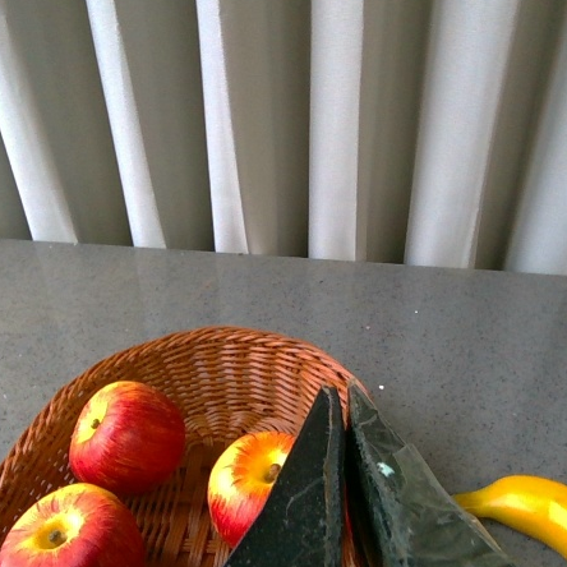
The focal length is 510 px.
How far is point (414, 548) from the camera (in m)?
0.06
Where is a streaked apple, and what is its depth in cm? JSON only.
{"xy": [245, 471], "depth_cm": 28.7}
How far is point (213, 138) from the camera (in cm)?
60.4
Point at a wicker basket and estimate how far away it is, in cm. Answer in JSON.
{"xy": [236, 382], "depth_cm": 42.6}
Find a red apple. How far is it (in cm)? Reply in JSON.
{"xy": [78, 542], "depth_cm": 25.4}
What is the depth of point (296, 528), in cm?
6.3
